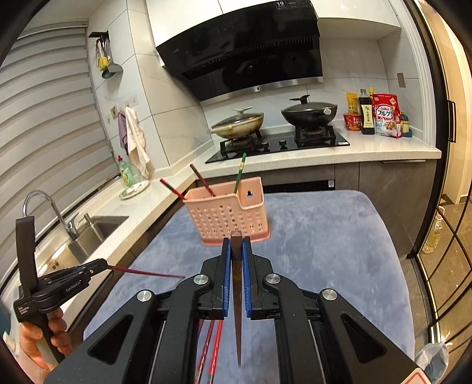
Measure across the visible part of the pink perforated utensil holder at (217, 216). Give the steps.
True size ≈ 18.1 cm
Edges: (192, 220), (265, 207)
Size in the image = √((265 - 192)² + (220 - 207)²) = 74 px
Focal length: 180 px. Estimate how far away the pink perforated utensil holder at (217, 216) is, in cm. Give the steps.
Distance = focal length × true size / size in the image = 180 × 18.1 / 74 = 44.0 cm
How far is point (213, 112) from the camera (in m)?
1.301
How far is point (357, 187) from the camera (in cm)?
71.3
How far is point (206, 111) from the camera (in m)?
1.308
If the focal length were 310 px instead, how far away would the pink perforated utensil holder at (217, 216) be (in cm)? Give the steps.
Distance = focal length × true size / size in the image = 310 × 18.1 / 74 = 75.8 cm
